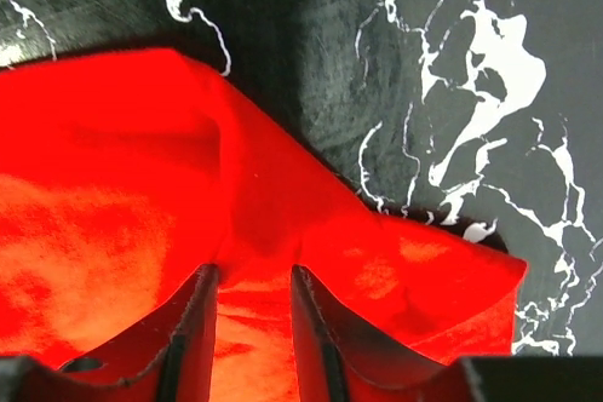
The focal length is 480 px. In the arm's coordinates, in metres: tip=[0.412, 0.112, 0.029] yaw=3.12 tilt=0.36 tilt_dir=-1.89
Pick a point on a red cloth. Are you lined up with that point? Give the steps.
Red cloth: pixel (47, 197)
Where the gripper would land: (249, 258)
Offset right in the picture ≈ -0.061 m
Offset up in the picture ≈ 0.025 m
Picture right, in the arm's axes = (cos(yaw), sin(yaw)) = (cos(3.12), sin(3.12)) = (-1.000, 0.022)
Picture up, in the arm's axes = (-sin(yaw), cos(yaw)) = (-0.022, -1.000)
Move = offset right × picture right + offset up × picture up = -0.061 × (-1.000, 0.022) + 0.025 × (-0.022, -1.000) = (0.060, -0.026) m
Target = tip + move = (0.412, 0.112) + (0.060, -0.026) = (0.472, 0.086) m
Length of the move = √(0.060² + (-0.026)²) = 0.065 m
Lined up (within 0.02 m)? 0.065 ≥ 0.02, so no
